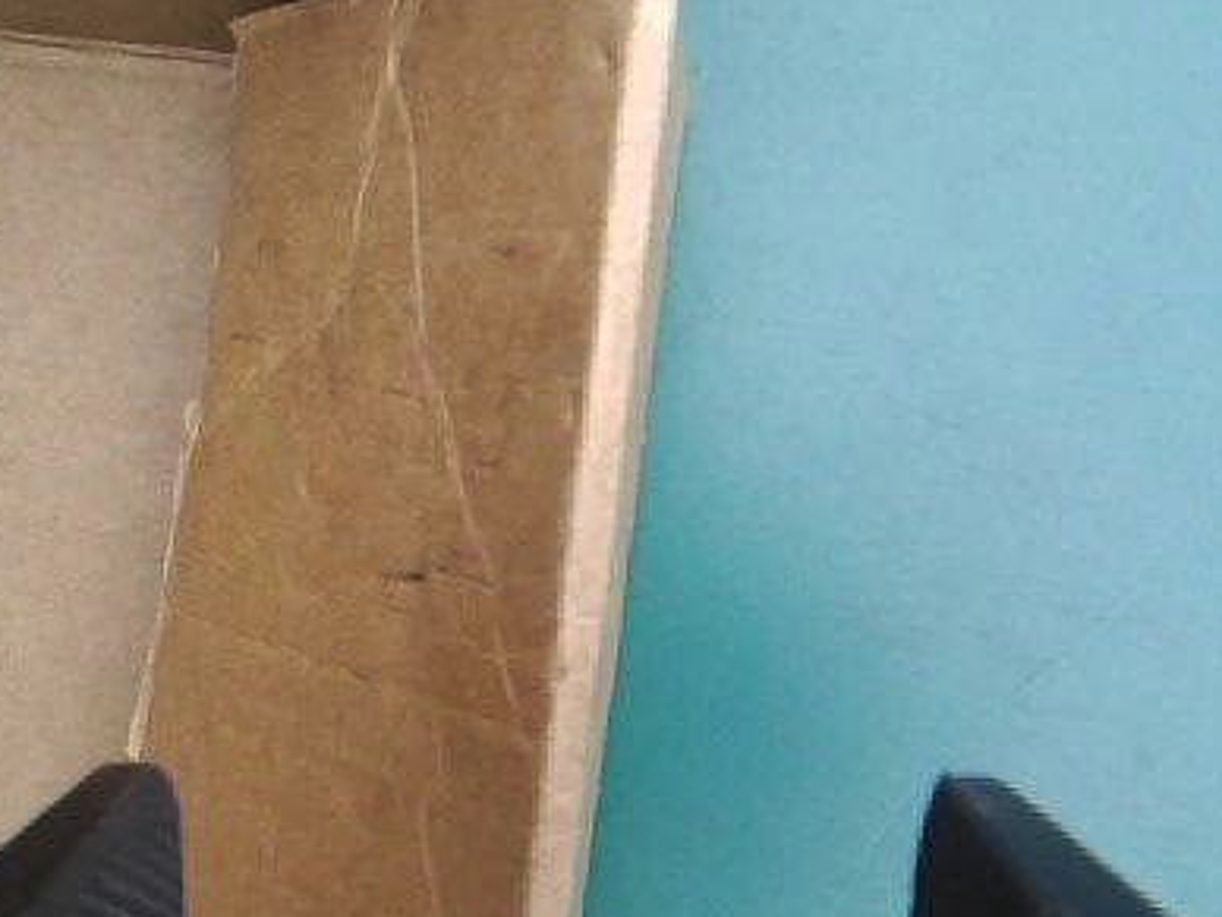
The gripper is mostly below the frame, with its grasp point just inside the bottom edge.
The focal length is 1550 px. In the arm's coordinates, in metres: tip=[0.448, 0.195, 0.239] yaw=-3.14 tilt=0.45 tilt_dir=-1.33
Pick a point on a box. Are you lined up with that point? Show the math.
Box: at (96, 215)
Where the gripper would land: (629, 726)
Gap right in the picture ≈ -0.089 m
Gap up in the picture ≈ 0.083 m
Picture right, in the arm's axes = (cos(yaw), sin(yaw)) = (cos(-3.14), sin(-3.14)) = (-1.000, -0.002)
Picture up, in the arm's axes = (-sin(yaw), cos(yaw)) = (0.002, -1.000)
Move = gap right * picture right + gap up * picture up = -0.089 * (-1.000, -0.002) + 0.083 * (0.002, -1.000) = (0.089, -0.083) m
New position = tip + move = (0.448, 0.195) + (0.089, -0.083) = (0.537, 0.112) m
Distance to move = sqrt(0.089^2 + (-0.083)^2) = 0.122 m
Lined up (within 0.02 m)? 0.122 >= 0.02, so no
